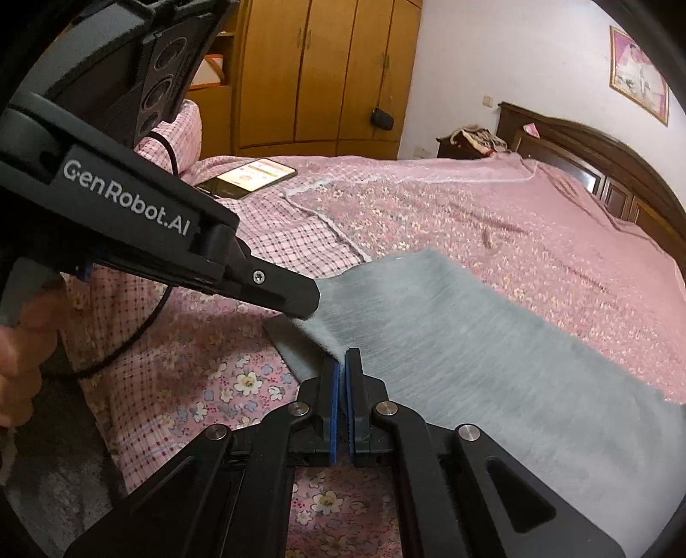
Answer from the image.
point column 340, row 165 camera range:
17 in
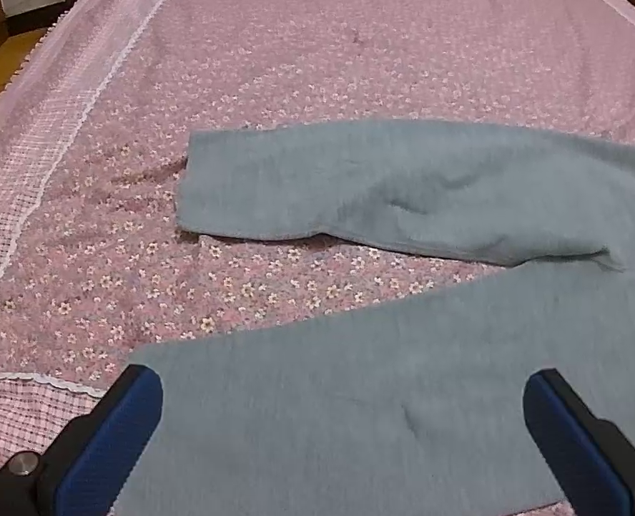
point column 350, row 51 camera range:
22 in
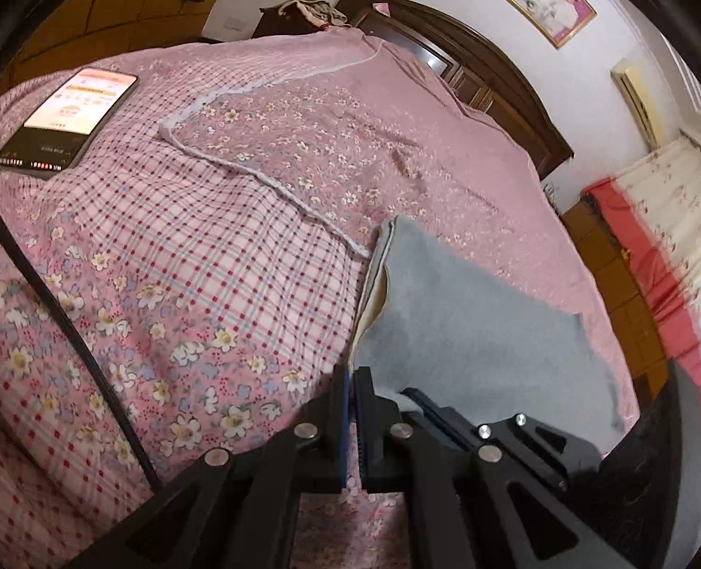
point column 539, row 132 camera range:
62 in
